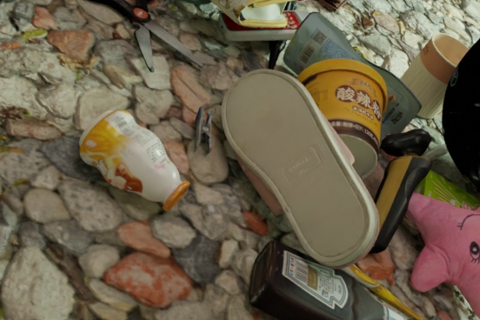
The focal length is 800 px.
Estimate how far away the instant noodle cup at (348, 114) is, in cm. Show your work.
Edge pixels: (307, 66), (373, 171)
Actual size across the line of sight ≈ 15.0 cm
Size in the image = √((373 - 307)² + (171 - 66)²) = 124 px
Distance = focal length × actual size / size in the image = 800 × 15.0 / 124 = 96.8 cm
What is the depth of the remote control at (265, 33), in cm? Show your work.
Edge pixels: (220, 29), (300, 25)
Actual size across the line of sight ≈ 10.9 cm
Size in the image = √((300 - 220)² + (29 - 25)²) = 80 px
Distance = focal length × actual size / size in the image = 800 × 10.9 / 80 = 109.0 cm
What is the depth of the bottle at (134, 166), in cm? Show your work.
Edge pixels: (92, 124), (178, 201)
Actual size across the line of sight ≈ 11.2 cm
Size in the image = √((178 - 92)² + (201 - 124)²) = 115 px
Distance = focal length × actual size / size in the image = 800 × 11.2 / 115 = 77.9 cm
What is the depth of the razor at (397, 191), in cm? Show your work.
Edge pixels: (396, 133), (385, 249)
Actual size across the line of sight ≈ 13.7 cm
Size in the image = √((396 - 385)² + (249 - 133)²) = 117 px
Distance = focal length × actual size / size in the image = 800 × 13.7 / 117 = 93.7 cm
